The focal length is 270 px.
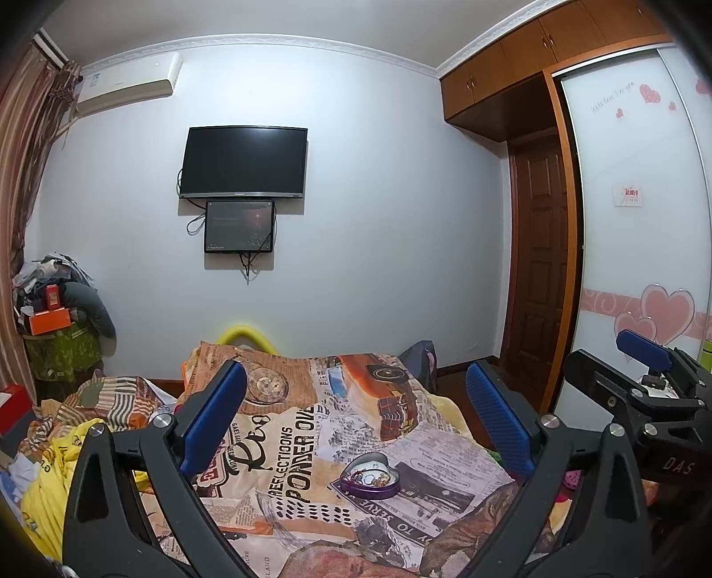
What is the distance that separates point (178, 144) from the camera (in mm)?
1221

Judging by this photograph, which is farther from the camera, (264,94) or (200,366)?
(264,94)

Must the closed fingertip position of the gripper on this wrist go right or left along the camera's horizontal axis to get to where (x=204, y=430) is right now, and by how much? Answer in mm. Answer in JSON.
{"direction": "left", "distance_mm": 55}

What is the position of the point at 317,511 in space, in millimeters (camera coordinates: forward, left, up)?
(307, 60, -341)

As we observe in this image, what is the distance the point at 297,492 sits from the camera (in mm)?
350

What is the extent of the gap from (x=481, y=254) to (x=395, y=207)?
2.790ft

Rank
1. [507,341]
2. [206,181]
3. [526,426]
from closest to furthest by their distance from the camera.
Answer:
[526,426] < [206,181] < [507,341]

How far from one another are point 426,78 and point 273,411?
7.883 ft

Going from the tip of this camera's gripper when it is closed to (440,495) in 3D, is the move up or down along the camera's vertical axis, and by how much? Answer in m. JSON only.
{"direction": "down", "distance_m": 0.311}

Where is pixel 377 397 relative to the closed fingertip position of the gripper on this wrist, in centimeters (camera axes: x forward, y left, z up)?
(65.8, -6.3, -30.5)

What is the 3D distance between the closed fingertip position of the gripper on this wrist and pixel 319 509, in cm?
36.3

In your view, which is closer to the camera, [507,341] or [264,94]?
[264,94]

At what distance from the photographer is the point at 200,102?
47.80 inches

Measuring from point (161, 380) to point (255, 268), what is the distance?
834 mm

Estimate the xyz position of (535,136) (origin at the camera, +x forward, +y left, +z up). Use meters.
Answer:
(1.619, -1.441, 1.214)

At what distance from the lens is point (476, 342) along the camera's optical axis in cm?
215.8

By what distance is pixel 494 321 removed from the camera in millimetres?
2200

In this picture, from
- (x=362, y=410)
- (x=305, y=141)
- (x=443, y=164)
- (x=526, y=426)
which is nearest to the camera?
(x=526, y=426)

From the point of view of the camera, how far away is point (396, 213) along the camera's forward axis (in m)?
1.74

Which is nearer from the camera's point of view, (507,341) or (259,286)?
(259,286)

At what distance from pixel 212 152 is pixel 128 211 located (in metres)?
0.64

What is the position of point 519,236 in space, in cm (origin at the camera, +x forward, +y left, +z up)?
(196.4, -134.6, 41.5)

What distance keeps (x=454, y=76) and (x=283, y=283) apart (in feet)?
6.53

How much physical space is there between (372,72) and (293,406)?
2.10 m

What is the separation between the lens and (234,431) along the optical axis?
0.55m

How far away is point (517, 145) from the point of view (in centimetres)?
183.4

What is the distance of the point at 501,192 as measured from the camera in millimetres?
2061
